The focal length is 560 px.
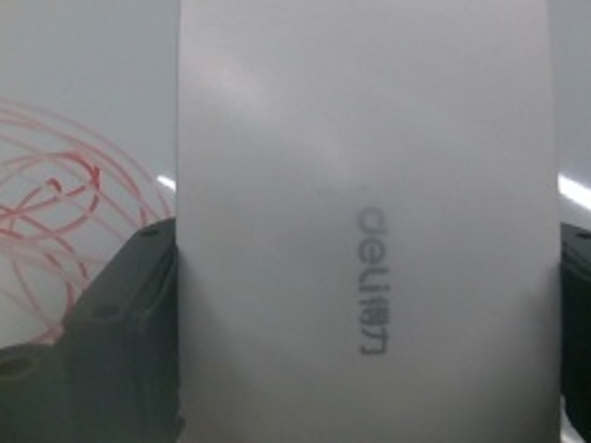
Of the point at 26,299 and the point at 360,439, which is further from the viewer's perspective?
the point at 26,299

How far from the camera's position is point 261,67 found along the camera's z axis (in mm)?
83

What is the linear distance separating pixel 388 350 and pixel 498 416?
0.065 ft

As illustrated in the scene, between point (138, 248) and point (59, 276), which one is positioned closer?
point (138, 248)

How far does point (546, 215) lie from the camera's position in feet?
0.272

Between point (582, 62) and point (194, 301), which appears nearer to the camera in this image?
point (194, 301)

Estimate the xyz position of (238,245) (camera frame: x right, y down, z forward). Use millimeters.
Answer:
(-8, 4, 82)

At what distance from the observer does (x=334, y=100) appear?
82mm

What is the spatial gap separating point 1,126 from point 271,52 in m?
0.161

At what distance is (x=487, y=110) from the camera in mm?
83

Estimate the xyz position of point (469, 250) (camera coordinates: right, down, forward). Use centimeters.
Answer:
(2.6, 0.4, 8.1)

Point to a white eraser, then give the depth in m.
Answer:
[363,232], 0.081 m

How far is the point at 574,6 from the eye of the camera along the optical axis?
162 mm

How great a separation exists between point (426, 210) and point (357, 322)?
0.063ft

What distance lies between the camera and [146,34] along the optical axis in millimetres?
195

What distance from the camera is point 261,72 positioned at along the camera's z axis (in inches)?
3.28

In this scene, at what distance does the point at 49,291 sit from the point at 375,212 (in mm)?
150

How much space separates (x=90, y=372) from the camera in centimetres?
6.8
